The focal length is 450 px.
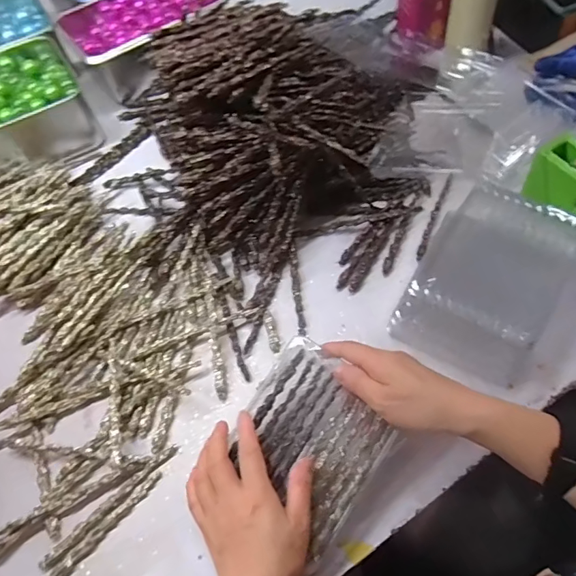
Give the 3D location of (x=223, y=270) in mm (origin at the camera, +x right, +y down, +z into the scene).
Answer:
(-79, -20, 587)

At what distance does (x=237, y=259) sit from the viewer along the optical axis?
1.942ft

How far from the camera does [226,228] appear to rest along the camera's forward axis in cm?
56.8

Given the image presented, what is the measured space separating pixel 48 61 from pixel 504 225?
28.15 inches

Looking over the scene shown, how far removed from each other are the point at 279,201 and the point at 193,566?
398mm

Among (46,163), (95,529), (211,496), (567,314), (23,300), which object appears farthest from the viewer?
(46,163)

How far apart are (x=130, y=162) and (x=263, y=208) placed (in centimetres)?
25.4

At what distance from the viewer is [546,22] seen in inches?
26.96

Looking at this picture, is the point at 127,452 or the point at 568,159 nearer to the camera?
the point at 127,452

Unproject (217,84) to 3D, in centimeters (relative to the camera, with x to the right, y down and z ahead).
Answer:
(-7.6, -22.3, 53.2)

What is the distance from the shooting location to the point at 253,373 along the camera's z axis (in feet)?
1.69

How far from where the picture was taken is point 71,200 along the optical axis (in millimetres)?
646

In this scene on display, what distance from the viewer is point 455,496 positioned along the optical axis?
1.627 ft

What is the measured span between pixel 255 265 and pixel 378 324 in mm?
172

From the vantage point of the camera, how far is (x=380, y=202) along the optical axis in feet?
2.04

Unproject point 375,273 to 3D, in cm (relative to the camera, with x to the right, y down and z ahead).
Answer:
(10.9, -1.7, 55.4)

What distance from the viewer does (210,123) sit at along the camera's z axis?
0.57 meters

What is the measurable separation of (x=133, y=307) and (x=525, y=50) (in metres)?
0.72

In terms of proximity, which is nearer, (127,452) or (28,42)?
(127,452)

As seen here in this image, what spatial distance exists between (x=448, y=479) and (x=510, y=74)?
59.3 centimetres

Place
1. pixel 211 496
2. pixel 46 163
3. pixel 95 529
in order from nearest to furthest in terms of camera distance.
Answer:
pixel 211 496 → pixel 95 529 → pixel 46 163

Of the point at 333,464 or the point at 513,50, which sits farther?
the point at 513,50

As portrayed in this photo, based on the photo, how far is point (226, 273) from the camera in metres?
0.58
